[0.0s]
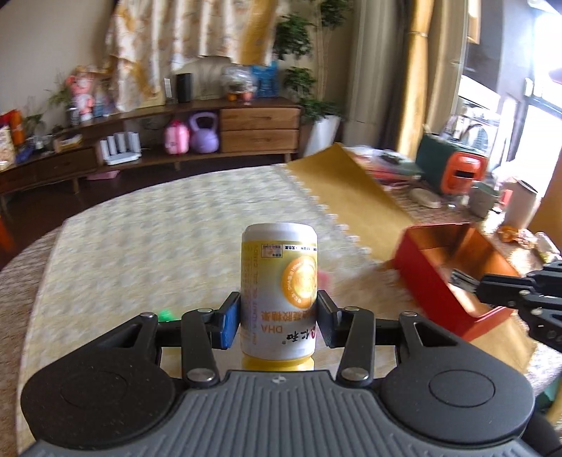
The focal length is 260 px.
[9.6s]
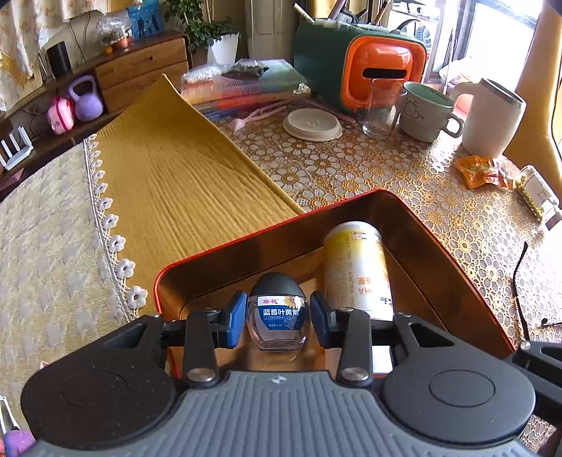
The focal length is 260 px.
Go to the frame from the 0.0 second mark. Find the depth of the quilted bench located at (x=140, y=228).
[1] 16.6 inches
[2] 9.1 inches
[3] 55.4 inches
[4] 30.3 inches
1
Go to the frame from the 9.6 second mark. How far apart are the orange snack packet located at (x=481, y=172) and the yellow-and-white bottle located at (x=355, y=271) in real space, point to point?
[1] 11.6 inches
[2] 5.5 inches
1
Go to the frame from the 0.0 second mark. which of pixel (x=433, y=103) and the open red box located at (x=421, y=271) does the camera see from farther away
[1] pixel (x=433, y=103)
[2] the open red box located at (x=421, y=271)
1
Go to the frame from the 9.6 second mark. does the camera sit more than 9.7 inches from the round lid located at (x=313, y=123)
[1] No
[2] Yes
2
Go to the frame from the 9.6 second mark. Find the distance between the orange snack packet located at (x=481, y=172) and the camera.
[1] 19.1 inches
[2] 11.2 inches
2
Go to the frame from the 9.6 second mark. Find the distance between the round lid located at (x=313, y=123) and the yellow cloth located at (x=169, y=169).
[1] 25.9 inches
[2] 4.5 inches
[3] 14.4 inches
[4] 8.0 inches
4
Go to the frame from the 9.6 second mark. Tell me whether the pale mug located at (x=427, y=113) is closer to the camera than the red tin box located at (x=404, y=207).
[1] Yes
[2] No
2
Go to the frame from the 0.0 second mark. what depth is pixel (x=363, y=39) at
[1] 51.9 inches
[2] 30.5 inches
1
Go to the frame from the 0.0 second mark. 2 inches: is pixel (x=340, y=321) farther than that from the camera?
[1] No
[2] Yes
2
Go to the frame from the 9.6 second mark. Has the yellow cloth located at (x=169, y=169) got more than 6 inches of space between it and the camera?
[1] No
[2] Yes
2
